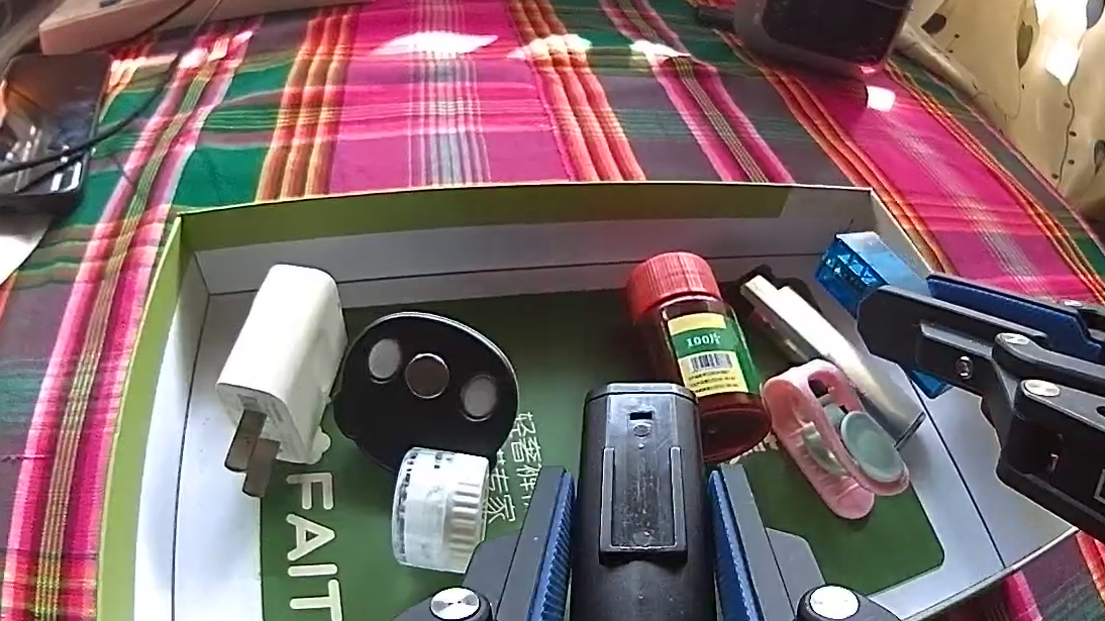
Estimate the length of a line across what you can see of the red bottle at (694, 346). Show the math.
Physical span ≈ 6.1 cm
Opposite edges: (651, 259), (747, 450)
Span in the image = √((747 − 651)² + (450 − 259)²) = 214 px
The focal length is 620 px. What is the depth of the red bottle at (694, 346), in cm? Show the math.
Depth = focal length × physical span ÷ span in the image = 620 × 6.1 ÷ 214 = 17.7 cm
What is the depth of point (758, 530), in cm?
10.0
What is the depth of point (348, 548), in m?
0.133
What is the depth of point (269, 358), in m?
0.125
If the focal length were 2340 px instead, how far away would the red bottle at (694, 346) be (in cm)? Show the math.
Depth = focal length × physical span ÷ span in the image = 2340 × 6.1 ÷ 214 = 66.7 cm
